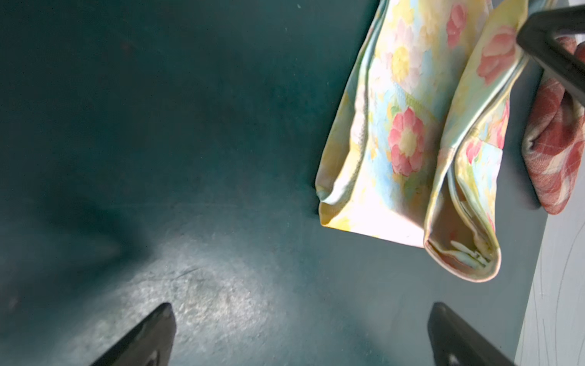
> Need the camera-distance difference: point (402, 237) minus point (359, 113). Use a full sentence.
From the camera, point (402, 237) is more distant than point (359, 113) by 2.9 centimeters.
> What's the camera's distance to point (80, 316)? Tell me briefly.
The image puts point (80, 316) at a depth of 10.6 centimeters.
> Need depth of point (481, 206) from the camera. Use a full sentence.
Seen from the camera, point (481, 206) lies at a depth of 18.2 centimeters.
